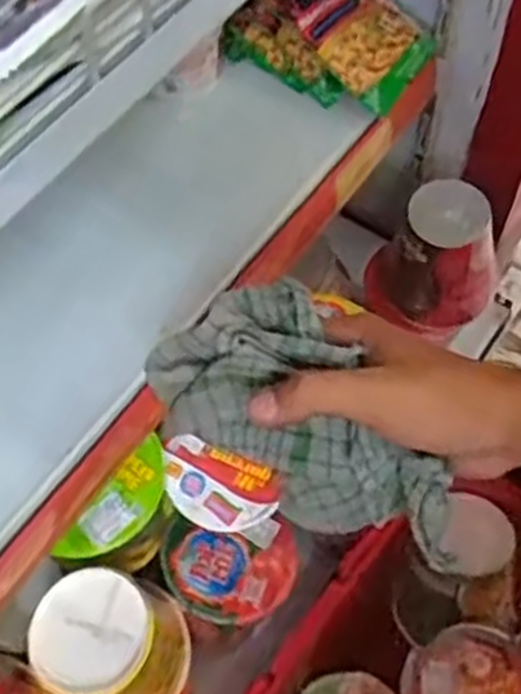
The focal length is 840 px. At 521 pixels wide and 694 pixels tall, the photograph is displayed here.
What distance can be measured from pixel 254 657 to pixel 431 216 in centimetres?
40.2

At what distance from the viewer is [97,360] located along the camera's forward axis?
22.29 inches

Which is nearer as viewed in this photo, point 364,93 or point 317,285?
point 364,93

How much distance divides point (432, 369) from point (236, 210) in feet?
1.407

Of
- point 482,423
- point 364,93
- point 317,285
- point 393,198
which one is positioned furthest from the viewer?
point 393,198

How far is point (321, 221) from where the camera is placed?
67.1cm

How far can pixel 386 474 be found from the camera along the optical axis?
427 mm

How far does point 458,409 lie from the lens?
40.2cm

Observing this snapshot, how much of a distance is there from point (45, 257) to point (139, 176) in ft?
0.711

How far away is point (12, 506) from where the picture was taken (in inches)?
21.05

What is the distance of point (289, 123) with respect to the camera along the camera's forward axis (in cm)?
71.6

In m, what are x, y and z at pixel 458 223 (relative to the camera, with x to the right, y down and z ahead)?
(0.165, -0.102, 0.687)

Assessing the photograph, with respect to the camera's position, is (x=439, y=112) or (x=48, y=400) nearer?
(x=48, y=400)

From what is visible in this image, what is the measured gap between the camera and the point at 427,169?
0.829 m

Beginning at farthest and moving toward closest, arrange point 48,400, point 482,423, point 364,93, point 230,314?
point 364,93 > point 48,400 > point 230,314 > point 482,423

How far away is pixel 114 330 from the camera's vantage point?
57.6cm

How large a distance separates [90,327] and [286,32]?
0.268 metres

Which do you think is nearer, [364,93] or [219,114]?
[364,93]

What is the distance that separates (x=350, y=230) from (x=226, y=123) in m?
0.283

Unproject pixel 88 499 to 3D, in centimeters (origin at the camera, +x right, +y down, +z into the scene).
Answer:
(-11.8, 10.3, 59.6)

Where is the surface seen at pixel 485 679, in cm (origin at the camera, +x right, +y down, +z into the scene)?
(17.2, 25.1, 67.2)

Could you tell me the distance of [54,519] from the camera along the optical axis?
59.6 centimetres

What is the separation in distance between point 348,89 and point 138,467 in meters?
0.323
